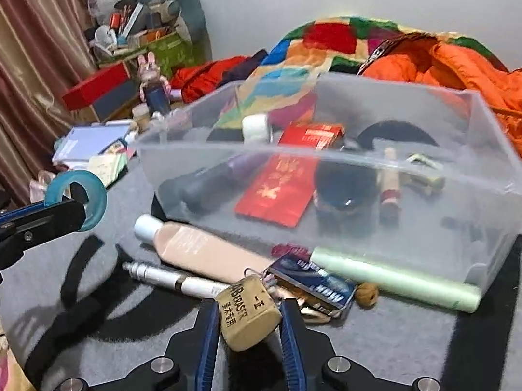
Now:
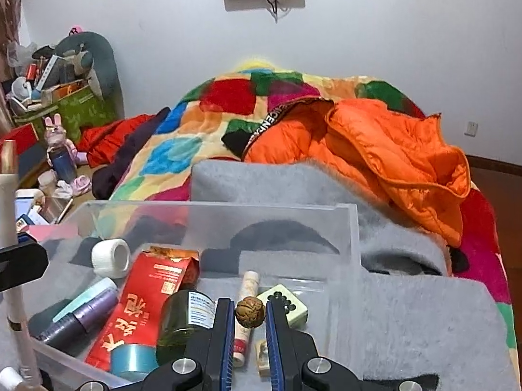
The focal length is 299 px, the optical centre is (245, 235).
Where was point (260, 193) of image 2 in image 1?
[382, 100]
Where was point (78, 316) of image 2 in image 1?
[231, 166]
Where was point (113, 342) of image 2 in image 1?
[268, 189]
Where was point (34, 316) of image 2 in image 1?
[168, 182]
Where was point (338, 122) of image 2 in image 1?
[442, 55]
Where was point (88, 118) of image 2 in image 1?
[177, 62]
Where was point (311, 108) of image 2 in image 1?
[416, 45]
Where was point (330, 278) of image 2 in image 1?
[457, 160]
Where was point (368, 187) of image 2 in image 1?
hidden
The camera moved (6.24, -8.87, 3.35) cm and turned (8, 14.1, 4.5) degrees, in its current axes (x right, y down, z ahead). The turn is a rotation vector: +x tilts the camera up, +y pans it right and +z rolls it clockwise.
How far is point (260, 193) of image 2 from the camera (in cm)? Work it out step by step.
Same point in image 1: (382, 100)
Lens distortion: too large to triangulate
Depth by eye ≈ 36.3 cm
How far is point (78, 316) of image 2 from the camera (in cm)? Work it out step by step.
Same point in image 1: (231, 166)
Lens distortion: too large to triangulate
Depth by eye ≈ 21.5 cm
